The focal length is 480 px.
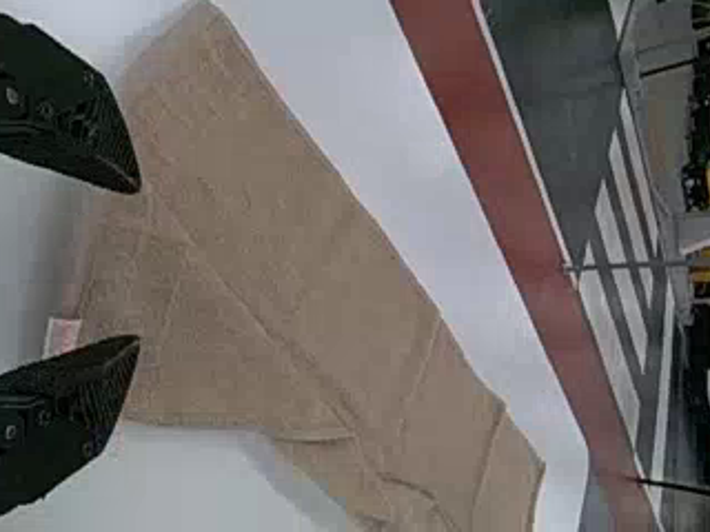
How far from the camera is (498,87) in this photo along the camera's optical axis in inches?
115.30

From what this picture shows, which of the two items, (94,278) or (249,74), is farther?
(249,74)

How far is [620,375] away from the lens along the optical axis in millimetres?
4723

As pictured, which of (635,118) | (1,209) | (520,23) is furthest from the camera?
(635,118)

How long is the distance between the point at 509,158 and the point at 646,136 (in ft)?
14.780

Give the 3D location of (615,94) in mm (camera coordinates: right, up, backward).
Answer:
(2805, 1864, -5438)

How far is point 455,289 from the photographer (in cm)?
61.2

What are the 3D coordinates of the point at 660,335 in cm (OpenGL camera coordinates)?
(384.3, -88.9, -642.7)

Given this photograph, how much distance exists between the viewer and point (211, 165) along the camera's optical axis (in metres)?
0.342

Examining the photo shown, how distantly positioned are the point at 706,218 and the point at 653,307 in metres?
1.712

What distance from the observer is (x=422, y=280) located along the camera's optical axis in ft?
1.809

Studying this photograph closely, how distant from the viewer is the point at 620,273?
5.027 meters

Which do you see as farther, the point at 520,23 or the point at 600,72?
the point at 600,72

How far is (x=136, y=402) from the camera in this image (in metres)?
0.285

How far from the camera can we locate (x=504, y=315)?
0.719 metres

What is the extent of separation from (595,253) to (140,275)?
4608mm

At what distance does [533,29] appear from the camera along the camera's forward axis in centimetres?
351.8

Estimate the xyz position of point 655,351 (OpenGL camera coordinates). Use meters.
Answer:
(3.593, -1.031, -6.094)

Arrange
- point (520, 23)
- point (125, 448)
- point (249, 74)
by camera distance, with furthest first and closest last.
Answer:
point (520, 23), point (249, 74), point (125, 448)

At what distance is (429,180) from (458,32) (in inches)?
91.10

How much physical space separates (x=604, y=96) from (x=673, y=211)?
3286mm

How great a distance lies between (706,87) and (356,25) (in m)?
12.322

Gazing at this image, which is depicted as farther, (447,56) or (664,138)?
(664,138)
